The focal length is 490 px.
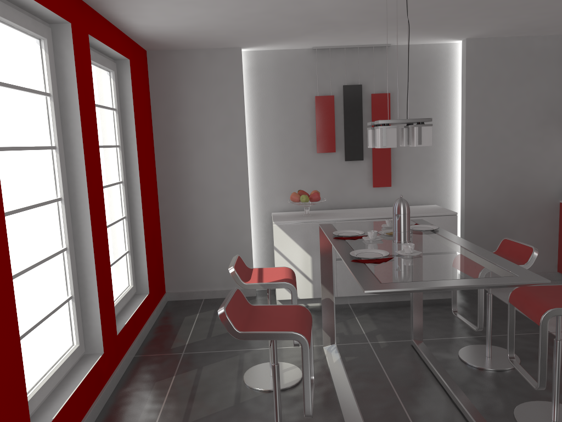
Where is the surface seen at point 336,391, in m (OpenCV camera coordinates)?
(0.36, 1.18, 3.18)

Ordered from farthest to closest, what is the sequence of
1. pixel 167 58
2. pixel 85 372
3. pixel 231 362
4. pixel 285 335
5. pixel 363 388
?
pixel 167 58, pixel 231 362, pixel 363 388, pixel 85 372, pixel 285 335

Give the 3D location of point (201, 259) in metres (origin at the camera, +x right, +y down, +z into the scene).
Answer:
(-0.85, 0.52, 5.20)

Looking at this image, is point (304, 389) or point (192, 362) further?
point (192, 362)

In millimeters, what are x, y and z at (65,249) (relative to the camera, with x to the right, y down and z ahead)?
(-1325, 234, 2986)

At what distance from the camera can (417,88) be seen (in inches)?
206

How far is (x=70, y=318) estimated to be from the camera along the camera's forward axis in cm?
303

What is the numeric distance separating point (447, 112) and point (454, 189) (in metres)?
0.85

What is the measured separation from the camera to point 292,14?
3.75 m

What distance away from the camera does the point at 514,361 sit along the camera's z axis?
287cm

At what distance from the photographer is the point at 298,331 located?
234cm

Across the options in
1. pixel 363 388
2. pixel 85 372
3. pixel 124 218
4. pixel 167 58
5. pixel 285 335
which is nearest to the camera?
pixel 285 335

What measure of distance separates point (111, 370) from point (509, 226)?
13.8 feet

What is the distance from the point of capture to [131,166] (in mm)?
4357

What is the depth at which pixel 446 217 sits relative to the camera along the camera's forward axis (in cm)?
475

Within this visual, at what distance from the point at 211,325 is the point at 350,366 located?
149 centimetres

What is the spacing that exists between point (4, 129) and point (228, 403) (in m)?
2.05

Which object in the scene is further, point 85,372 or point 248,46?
point 248,46

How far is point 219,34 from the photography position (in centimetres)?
432

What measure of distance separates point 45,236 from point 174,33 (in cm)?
225

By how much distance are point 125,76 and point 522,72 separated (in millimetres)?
3945

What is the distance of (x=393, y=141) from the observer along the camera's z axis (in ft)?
8.92

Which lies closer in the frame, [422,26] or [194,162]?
[422,26]
